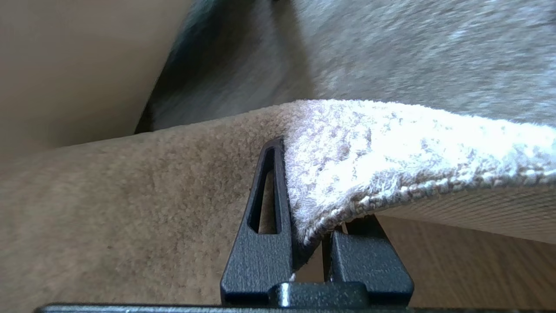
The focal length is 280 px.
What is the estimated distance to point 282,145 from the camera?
0.125 metres
